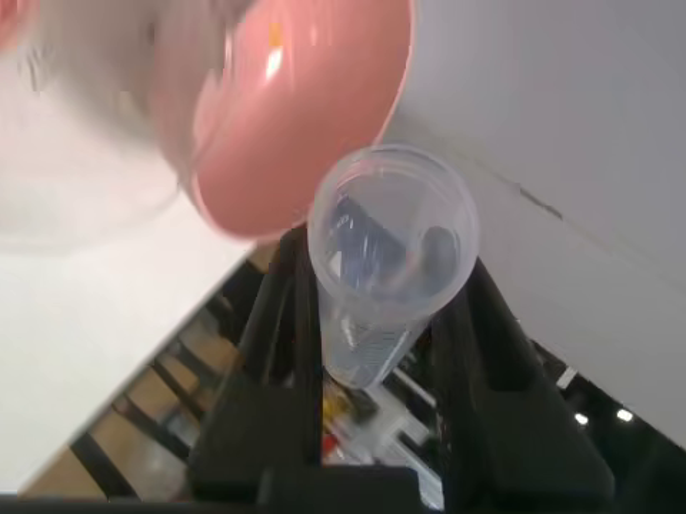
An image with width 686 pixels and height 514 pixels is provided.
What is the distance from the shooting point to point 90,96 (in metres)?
0.211

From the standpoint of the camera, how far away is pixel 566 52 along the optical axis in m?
0.268

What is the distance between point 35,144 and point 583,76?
0.961 ft

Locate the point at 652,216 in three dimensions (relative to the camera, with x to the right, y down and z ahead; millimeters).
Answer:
(215, -28, 325)

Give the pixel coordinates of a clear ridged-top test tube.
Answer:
(390, 227)

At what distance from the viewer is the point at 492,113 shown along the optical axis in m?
0.357

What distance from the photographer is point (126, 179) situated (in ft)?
0.837

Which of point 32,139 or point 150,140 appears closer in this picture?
point 32,139

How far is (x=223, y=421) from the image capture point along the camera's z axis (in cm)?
7.6

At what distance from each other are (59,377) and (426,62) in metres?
0.352

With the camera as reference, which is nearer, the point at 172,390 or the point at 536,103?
the point at 536,103

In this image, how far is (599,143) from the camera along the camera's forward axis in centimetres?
30.5

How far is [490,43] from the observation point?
301 mm

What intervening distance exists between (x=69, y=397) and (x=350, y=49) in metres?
0.312

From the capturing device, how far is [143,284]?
1.061ft

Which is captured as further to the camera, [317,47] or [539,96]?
[539,96]

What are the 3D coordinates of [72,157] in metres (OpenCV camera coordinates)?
(-0.132, -0.048, 0.222)

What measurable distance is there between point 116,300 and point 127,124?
0.131 m
